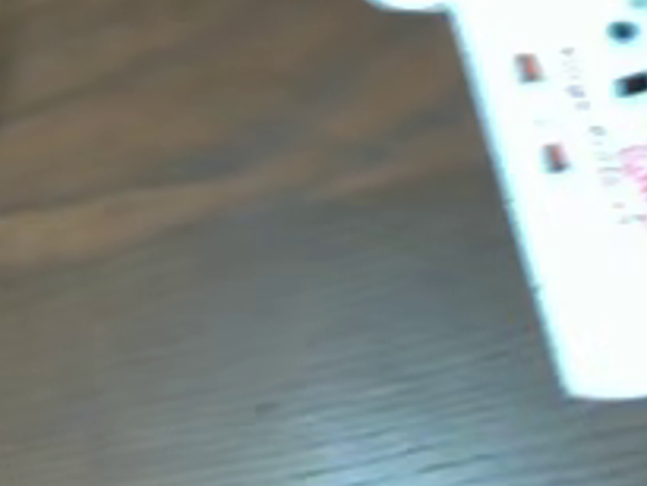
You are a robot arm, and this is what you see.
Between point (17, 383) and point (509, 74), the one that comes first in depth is point (509, 74).
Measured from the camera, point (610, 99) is 238 mm away.
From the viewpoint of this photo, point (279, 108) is 287 mm away.
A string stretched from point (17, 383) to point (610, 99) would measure 201 mm.
